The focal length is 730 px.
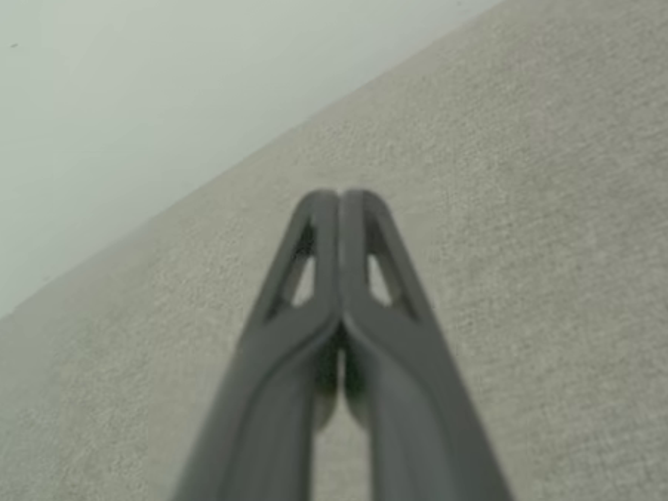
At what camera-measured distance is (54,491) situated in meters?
0.396

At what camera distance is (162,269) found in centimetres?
49.4

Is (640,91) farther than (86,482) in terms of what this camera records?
No

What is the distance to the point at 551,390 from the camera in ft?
0.757

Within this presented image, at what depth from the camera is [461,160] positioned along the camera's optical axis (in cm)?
33.8

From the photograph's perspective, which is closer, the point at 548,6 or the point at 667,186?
the point at 667,186

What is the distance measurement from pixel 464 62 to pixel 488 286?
0.184 m

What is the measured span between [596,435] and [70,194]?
28.96 inches

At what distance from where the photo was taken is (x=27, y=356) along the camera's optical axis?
0.569m

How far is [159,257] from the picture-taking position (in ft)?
1.695

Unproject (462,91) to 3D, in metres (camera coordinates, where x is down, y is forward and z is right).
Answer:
(-0.087, 0.386, 0.070)

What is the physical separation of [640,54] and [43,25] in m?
0.575

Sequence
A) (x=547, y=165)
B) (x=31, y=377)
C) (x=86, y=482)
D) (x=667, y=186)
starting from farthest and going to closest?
(x=31, y=377) → (x=86, y=482) → (x=547, y=165) → (x=667, y=186)

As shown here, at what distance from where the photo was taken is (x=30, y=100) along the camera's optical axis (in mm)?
743

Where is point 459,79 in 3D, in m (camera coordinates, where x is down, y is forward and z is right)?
(-0.097, 0.400, 0.071)

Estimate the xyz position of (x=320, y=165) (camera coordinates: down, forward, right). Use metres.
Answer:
(-0.053, 0.441, -0.008)

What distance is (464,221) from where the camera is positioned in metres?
0.308

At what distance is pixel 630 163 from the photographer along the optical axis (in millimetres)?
265

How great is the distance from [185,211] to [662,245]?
399 mm

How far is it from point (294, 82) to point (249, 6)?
0.085m

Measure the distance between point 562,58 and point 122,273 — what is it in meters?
0.359

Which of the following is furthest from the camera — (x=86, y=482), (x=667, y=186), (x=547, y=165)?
(x=86, y=482)
